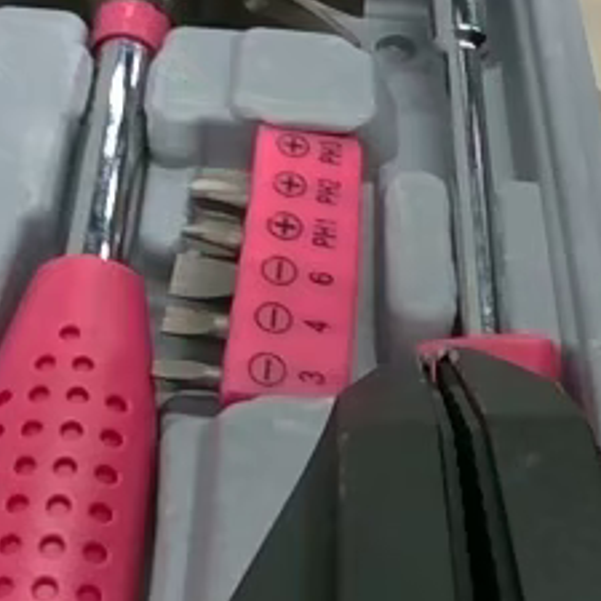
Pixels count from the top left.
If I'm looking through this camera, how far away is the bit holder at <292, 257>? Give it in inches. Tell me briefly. The bit holder at <292, 257> lies at roughly 5.3 in from the camera.
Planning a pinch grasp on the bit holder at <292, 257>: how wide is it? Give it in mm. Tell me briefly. The width across the bit holder at <292, 257> works out to 15 mm.
